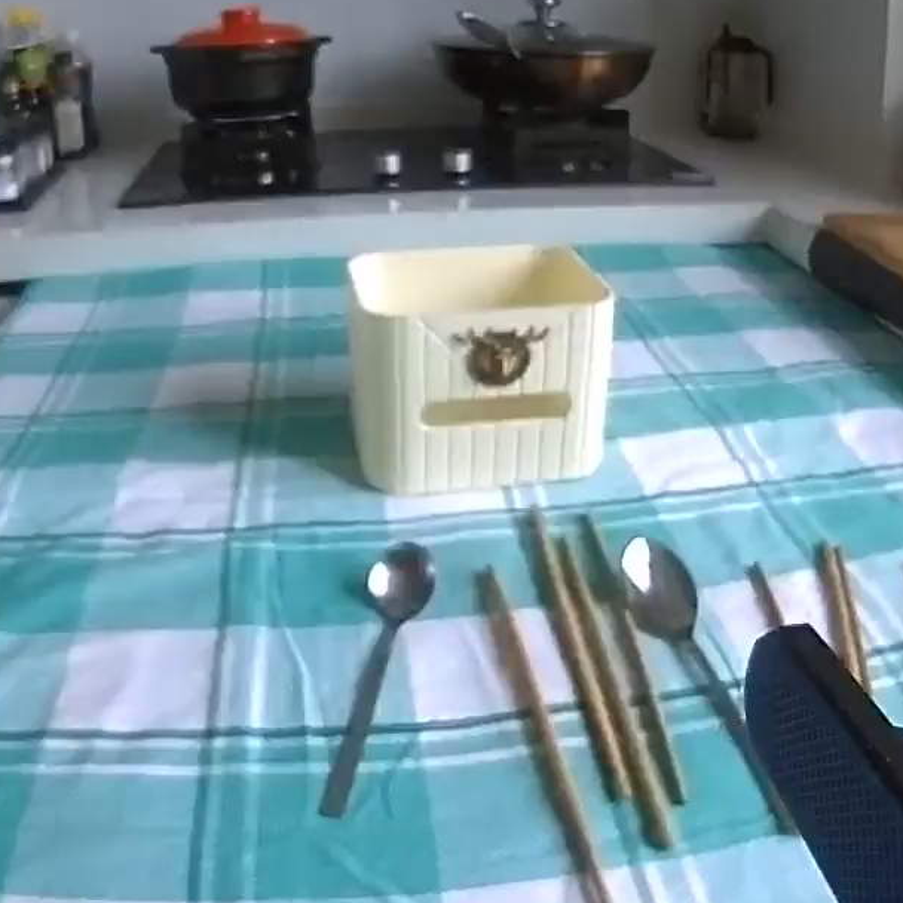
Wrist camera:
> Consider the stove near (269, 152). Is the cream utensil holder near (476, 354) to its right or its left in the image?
right
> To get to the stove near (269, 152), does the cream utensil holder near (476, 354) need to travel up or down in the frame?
up
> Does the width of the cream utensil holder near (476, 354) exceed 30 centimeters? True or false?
false
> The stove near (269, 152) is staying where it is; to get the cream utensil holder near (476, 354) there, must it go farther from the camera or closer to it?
farther
